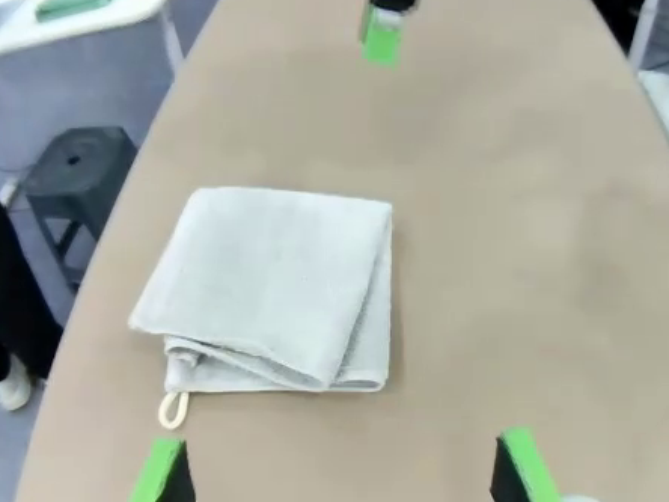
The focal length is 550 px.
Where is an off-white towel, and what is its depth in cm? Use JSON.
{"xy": [264, 296], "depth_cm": 42.4}
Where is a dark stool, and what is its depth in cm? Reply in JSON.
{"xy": [74, 183], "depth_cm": 125.4}
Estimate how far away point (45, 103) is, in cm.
223.4
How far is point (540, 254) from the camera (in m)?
0.456
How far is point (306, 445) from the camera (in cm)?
37.6
